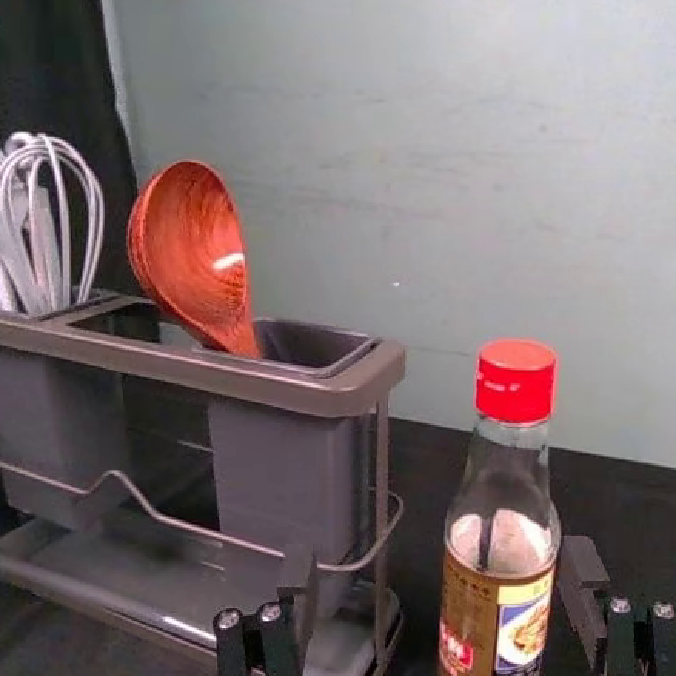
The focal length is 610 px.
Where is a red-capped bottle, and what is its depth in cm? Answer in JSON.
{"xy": [502, 522], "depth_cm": 22.1}
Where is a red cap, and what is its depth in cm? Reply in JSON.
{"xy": [516, 368], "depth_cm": 20.6}
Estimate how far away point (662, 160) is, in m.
0.679
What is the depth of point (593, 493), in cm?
44.2
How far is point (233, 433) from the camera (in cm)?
25.1
